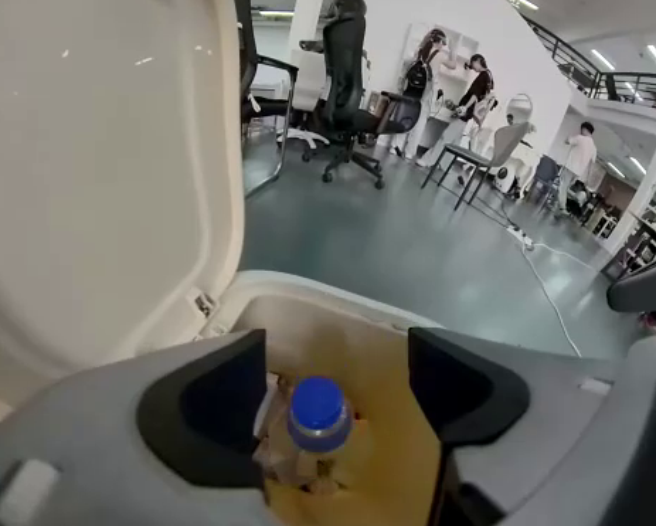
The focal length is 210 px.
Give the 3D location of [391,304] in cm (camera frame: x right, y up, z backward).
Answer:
(21.9, -14.7, -73.5)

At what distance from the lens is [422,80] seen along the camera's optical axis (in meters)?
1.74

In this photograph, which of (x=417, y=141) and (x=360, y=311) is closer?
(x=360, y=311)

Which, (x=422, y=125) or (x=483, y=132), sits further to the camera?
(x=483, y=132)

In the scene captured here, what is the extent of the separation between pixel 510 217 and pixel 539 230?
428 mm

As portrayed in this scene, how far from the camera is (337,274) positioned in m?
0.79

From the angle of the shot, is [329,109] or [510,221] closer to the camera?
[329,109]

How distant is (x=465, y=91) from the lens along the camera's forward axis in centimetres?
209.3

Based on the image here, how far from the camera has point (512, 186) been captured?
7.987ft

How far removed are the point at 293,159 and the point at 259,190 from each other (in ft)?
2.03

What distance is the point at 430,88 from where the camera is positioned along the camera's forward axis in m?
1.76

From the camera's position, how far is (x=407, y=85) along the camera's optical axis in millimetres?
1882

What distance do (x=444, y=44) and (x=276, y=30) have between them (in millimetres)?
4305

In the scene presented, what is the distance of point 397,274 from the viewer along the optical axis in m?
0.85

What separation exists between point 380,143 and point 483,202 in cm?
161.2

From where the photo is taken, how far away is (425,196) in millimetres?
1560

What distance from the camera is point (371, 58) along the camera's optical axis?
2.19 metres

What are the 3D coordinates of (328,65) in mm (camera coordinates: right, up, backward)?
(-17, 1269, -1042)

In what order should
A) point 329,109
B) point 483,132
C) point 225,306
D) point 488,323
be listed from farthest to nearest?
point 483,132, point 329,109, point 488,323, point 225,306

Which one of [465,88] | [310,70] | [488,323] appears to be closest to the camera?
[488,323]

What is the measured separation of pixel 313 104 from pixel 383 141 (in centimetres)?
147.0

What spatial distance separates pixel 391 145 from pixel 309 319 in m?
2.87

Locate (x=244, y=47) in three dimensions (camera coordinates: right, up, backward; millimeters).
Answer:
(-333, 784, -532)
